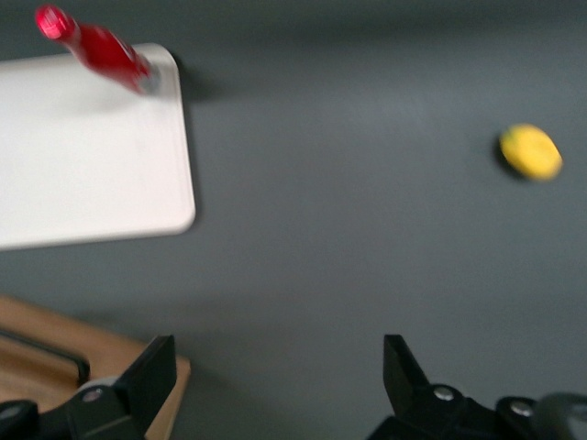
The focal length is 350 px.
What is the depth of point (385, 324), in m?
0.553
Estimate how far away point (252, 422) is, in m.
0.572
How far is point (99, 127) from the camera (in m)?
0.526
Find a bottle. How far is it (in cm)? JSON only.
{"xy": [98, 49], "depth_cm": 37.7}
